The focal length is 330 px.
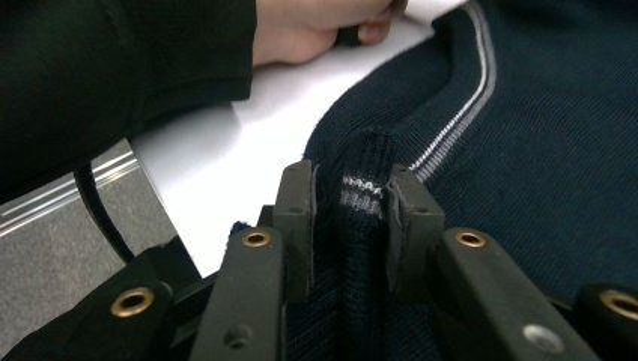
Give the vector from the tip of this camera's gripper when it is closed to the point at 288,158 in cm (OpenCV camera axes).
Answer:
(-2.4, -1.8, 5.5)

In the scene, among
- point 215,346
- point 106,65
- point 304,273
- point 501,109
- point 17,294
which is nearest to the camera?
point 215,346

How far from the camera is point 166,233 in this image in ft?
2.901

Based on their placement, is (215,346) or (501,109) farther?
(501,109)

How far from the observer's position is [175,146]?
0.175 metres

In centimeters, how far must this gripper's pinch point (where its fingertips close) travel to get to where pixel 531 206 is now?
7.0

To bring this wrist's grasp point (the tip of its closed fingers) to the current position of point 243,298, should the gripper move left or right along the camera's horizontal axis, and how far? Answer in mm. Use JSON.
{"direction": "left", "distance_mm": 21}

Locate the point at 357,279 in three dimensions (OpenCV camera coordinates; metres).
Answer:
(0.011, 0.028, 0.092)

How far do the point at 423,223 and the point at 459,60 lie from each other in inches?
5.81

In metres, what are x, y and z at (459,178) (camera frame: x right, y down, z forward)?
(0.057, -0.001, 0.131)

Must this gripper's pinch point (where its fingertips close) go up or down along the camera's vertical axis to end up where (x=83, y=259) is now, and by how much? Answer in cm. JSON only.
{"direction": "down", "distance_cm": 20.5}

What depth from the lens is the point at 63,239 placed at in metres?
0.896

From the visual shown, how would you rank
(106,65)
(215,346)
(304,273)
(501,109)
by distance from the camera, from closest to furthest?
(215,346), (304,273), (106,65), (501,109)

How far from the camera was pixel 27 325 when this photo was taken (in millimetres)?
778

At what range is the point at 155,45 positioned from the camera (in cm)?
13.9

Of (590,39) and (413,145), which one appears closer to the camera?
(413,145)

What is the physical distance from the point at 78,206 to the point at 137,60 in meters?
1.034

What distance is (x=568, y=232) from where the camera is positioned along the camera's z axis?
0.360 feet

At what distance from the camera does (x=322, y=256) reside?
96mm

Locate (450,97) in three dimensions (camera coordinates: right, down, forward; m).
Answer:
(0.069, -0.043, 0.169)

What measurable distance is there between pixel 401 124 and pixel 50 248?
1.077m

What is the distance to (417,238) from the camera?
7.8 cm

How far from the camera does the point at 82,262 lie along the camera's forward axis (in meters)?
0.859

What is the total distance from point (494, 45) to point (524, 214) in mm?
123

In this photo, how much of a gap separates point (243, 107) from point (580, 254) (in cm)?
16.6

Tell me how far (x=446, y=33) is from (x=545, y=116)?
84 millimetres

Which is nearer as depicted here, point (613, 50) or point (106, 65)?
point (106, 65)
